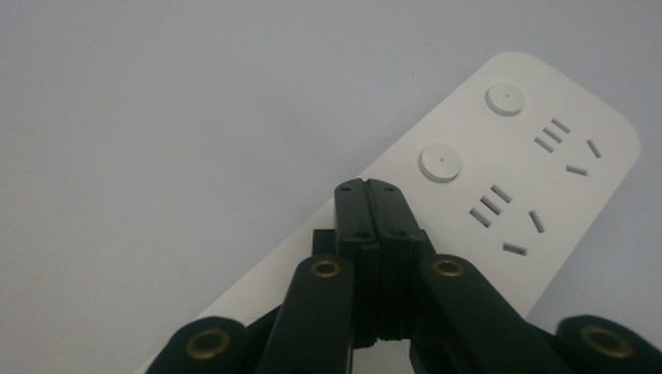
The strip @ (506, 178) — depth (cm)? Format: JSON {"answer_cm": 12.9}
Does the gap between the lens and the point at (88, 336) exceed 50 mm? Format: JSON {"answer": true}
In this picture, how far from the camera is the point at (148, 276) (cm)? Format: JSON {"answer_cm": 13.3}
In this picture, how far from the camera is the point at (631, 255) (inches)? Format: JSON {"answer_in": 6.1}
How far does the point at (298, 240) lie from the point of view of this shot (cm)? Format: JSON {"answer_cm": 9.1}
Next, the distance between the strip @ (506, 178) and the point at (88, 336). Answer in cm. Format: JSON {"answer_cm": 15.6}
